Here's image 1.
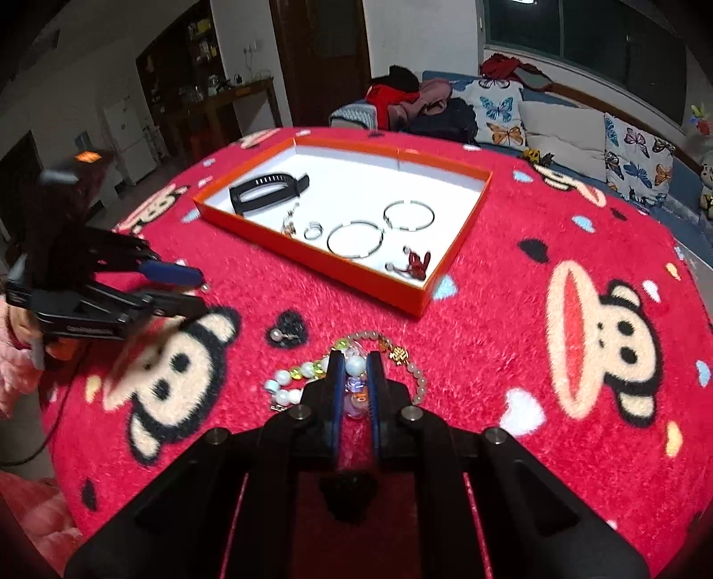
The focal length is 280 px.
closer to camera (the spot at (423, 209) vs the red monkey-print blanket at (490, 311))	The red monkey-print blanket at (490, 311).
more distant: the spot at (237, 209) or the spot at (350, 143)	The spot at (350, 143).
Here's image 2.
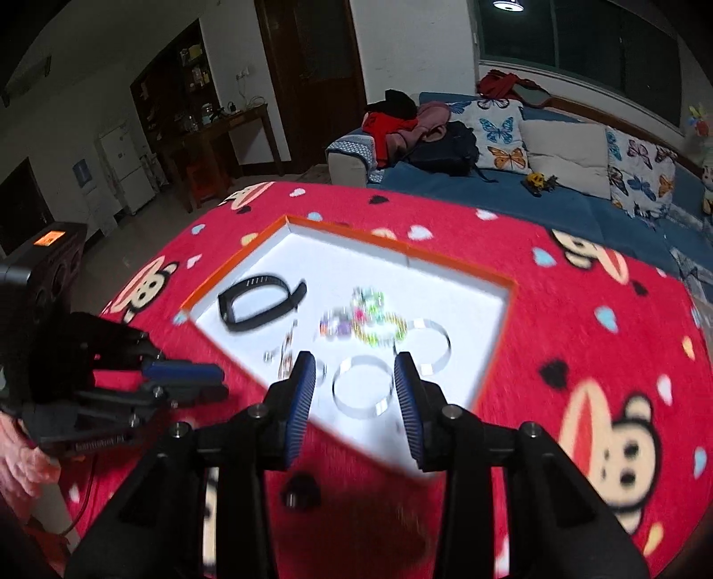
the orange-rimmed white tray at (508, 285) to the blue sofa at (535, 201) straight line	1.073 m.
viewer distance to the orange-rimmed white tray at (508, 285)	0.229 m.
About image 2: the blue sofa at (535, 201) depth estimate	0.984 m.
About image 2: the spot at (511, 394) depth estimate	0.183 m.
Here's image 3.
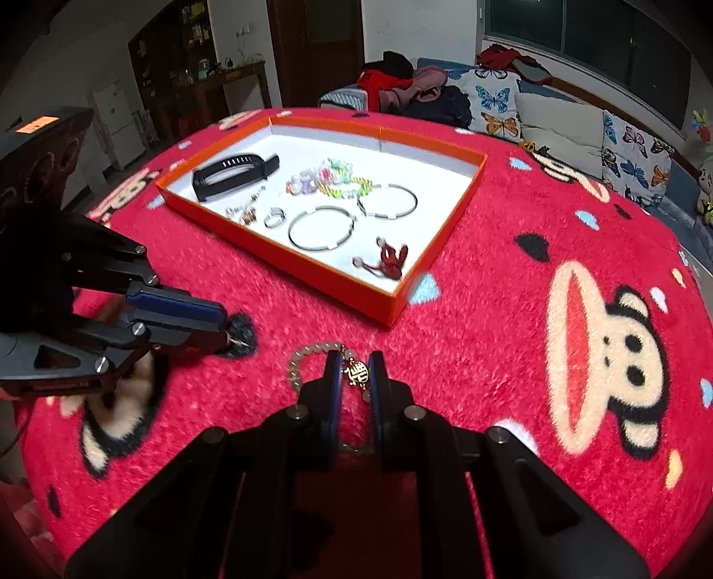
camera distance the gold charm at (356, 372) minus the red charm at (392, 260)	-0.028 m.
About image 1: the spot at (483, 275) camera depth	0.202 m.
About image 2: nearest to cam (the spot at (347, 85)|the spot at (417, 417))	The spot at (417, 417).
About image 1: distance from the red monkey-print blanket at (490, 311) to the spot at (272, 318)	0.157 m.
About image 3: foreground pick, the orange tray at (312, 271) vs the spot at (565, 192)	The orange tray at (312, 271).
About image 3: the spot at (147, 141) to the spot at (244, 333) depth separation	2.696 m.
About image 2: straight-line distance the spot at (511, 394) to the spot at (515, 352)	0.041 m.
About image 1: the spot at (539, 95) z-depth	1.036 m.
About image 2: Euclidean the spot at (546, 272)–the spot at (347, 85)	2.274 m.
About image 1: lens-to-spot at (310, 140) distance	0.359 m.
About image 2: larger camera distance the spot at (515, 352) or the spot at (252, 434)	The spot at (515, 352).
